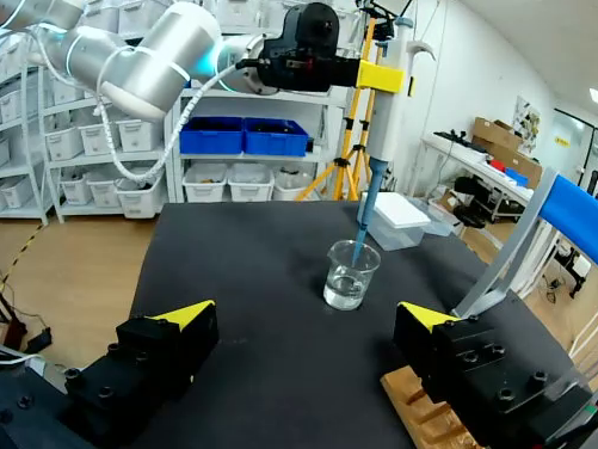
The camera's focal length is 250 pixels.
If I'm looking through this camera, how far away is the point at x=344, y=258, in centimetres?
32.6 cm.
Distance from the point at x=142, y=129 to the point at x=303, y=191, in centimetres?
123.0 cm.
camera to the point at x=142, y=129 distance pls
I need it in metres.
1.350 m.
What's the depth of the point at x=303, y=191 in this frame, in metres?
1.808 m.
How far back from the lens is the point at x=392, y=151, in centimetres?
22.5 cm.
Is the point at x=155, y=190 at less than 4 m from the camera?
Yes.
